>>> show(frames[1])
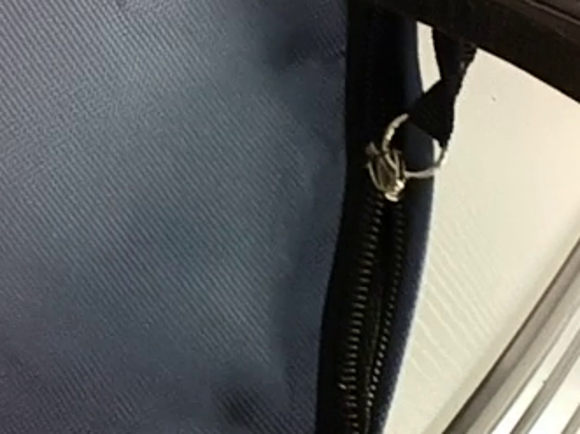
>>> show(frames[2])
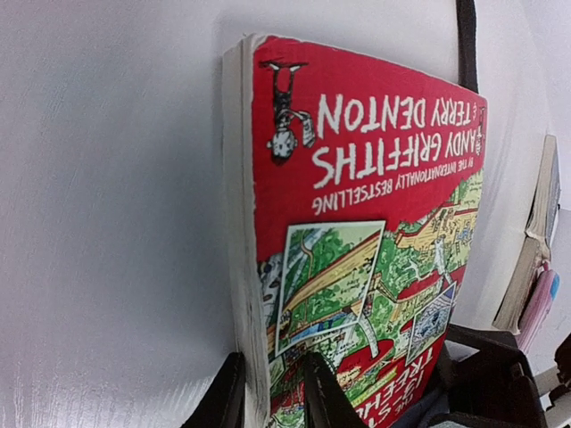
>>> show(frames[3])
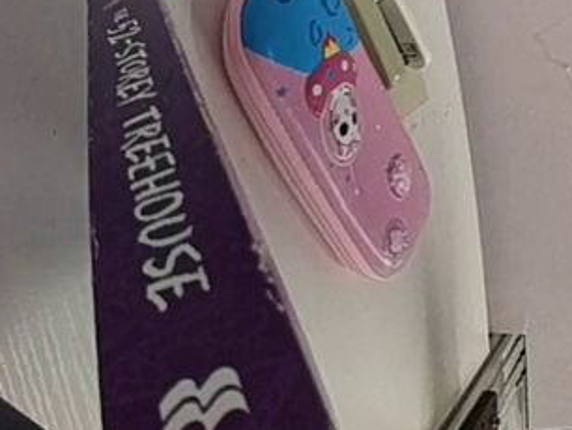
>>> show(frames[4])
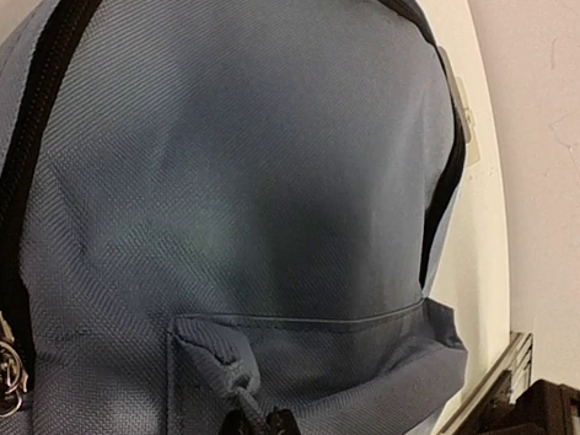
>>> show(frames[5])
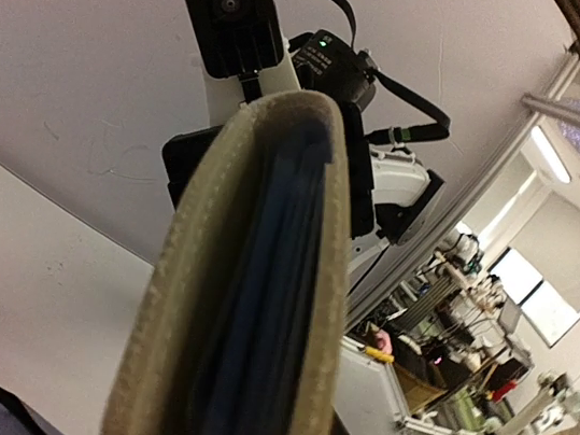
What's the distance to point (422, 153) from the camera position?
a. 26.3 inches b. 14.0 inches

a. 26.3 inches

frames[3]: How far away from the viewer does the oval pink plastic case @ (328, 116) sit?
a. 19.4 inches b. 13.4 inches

b. 13.4 inches

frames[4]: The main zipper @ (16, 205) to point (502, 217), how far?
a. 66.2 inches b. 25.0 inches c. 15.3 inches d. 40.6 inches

b. 25.0 inches

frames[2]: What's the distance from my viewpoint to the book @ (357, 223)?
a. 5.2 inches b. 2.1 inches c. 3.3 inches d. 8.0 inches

c. 3.3 inches

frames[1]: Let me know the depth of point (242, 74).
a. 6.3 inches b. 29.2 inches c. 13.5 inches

a. 6.3 inches

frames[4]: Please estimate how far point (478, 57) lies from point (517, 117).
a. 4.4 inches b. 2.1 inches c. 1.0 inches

a. 4.4 inches

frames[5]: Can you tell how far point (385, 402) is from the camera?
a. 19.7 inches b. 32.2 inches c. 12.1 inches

b. 32.2 inches

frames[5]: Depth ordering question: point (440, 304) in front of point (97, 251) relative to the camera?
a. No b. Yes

a. No

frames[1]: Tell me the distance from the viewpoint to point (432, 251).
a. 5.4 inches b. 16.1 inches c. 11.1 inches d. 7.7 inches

d. 7.7 inches

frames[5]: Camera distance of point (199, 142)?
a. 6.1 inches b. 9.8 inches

a. 6.1 inches

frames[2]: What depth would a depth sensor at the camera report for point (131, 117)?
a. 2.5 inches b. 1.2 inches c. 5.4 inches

a. 2.5 inches

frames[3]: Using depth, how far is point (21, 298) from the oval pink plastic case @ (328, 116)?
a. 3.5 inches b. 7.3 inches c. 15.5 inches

b. 7.3 inches

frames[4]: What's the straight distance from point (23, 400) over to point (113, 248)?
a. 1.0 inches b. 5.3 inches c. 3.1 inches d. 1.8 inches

d. 1.8 inches

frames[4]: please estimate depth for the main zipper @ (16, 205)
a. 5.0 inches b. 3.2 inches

b. 3.2 inches

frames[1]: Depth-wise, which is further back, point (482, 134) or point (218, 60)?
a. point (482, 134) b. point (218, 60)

a. point (482, 134)

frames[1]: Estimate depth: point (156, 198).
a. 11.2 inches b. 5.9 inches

b. 5.9 inches

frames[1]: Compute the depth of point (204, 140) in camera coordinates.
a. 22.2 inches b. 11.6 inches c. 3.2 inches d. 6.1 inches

d. 6.1 inches

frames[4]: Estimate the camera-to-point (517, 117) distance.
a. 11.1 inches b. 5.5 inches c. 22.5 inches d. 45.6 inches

c. 22.5 inches

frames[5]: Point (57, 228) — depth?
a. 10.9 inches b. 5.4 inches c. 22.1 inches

c. 22.1 inches

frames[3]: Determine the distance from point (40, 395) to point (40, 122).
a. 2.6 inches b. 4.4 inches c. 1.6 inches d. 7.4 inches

b. 4.4 inches

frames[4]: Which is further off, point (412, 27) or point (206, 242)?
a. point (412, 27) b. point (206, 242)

a. point (412, 27)

